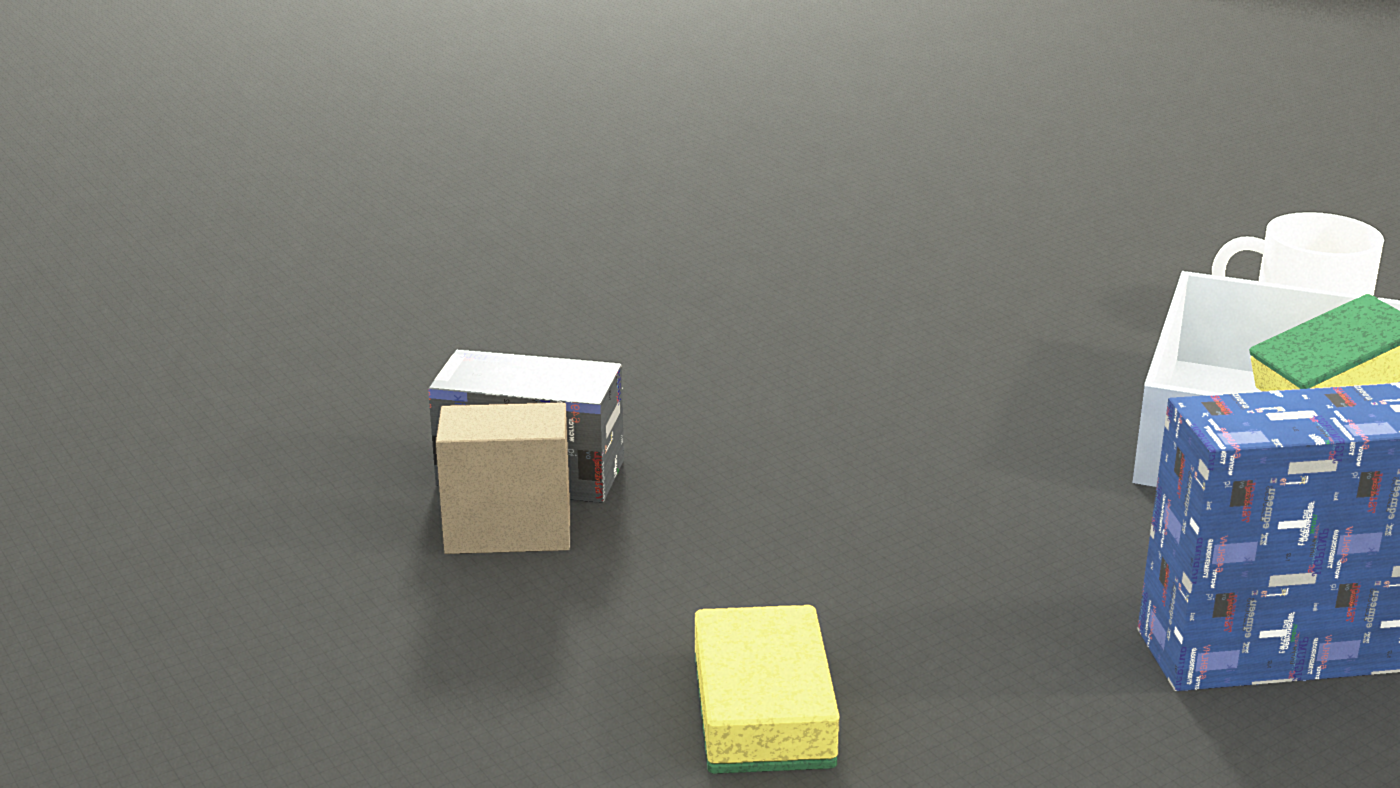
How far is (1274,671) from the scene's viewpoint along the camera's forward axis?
3.399ft

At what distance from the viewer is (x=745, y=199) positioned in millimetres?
1711

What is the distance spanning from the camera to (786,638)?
102.1 cm

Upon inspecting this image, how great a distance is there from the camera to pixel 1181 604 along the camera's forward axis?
1015 millimetres

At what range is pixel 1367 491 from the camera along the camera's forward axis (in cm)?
98.7

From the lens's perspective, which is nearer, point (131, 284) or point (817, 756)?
point (817, 756)

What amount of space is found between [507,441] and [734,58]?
3.530ft

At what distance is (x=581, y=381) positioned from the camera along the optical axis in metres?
1.21

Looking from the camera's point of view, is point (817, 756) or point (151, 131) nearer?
point (817, 756)

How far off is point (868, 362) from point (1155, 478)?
0.26 m

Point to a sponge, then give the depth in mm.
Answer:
(1333,349), 1225 mm

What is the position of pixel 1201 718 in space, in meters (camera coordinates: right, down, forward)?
(0.279, 0.181, 1.012)

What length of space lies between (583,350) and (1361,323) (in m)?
0.57

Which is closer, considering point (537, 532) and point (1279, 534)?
point (1279, 534)

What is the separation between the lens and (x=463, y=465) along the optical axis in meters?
1.13

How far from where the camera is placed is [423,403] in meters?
1.35

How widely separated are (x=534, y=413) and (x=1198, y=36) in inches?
51.96

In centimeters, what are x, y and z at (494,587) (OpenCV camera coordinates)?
(-12.8, 12.0, 112.9)
